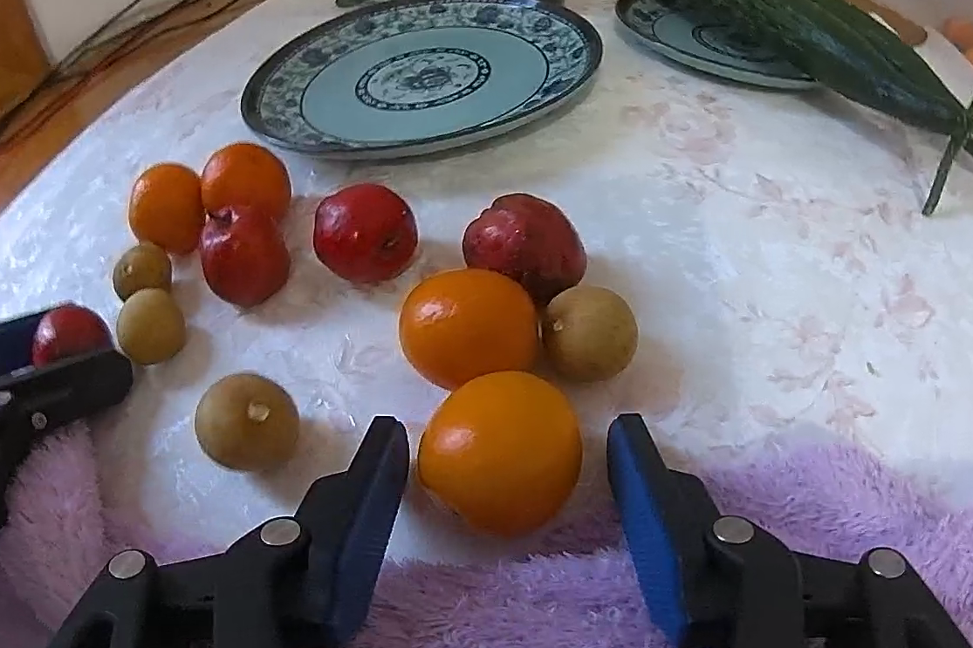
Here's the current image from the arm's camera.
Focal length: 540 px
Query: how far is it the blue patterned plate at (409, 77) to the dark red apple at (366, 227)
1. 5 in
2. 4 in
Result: 1.
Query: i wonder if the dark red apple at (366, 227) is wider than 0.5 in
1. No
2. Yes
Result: 2.
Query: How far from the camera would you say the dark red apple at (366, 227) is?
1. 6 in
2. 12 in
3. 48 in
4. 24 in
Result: 1.
